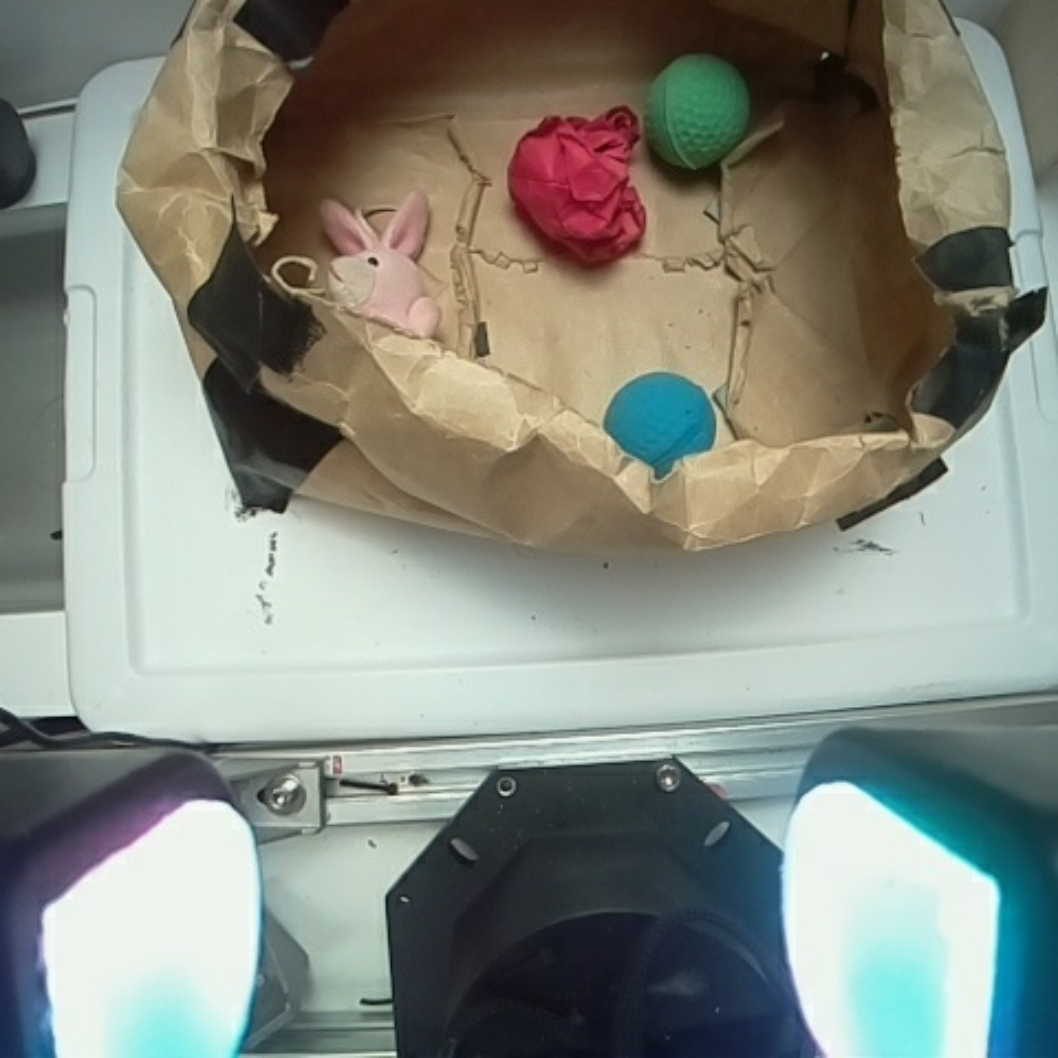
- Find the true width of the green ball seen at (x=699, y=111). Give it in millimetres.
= 43
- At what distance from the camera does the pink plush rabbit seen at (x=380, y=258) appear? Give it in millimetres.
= 272
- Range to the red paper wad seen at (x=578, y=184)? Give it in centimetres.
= 26.1
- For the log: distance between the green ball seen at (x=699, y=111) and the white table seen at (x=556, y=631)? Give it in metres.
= 0.209
